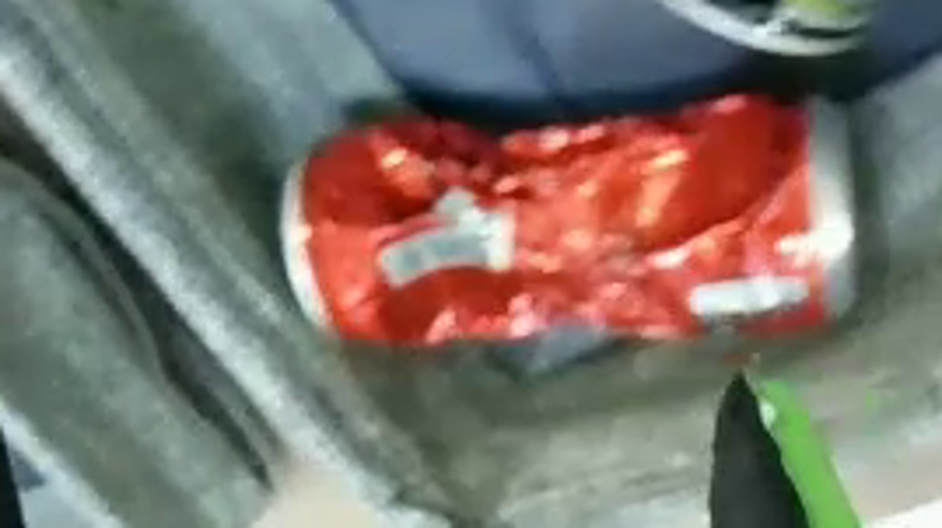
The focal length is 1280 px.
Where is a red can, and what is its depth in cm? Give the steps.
Location: (579, 225)
Endpoints: (284, 244), (854, 207)
Span in the image = √((854 − 284)² + (244 − 207)²) = 571 px
Actual span ≈ 12.7 cm
Distance from the camera = focal length × actual span ÷ span in the image = 1280 × 12.7 ÷ 571 = 28.5 cm
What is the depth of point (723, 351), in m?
0.290
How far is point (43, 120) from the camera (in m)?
0.275
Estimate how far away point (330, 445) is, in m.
0.290
